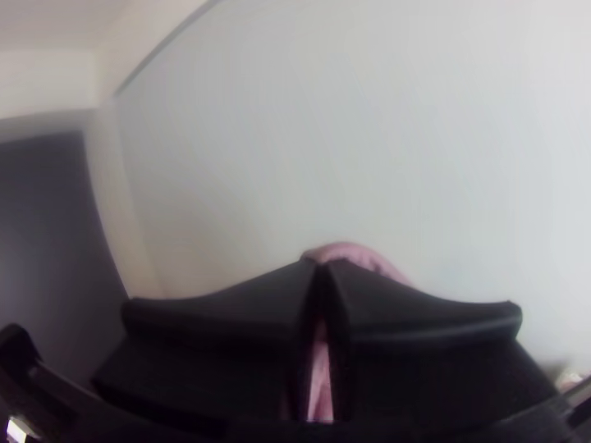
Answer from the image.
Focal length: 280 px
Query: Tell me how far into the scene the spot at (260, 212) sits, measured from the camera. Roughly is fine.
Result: 76 centimetres
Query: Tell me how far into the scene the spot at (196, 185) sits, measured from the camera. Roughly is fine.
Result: 86 centimetres
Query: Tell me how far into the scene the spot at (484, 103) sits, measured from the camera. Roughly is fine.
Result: 42 centimetres
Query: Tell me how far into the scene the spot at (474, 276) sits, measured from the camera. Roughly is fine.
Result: 53 centimetres
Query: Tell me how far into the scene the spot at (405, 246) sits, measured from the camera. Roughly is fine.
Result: 59 centimetres
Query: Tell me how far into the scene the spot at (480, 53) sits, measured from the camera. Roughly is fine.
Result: 39 centimetres
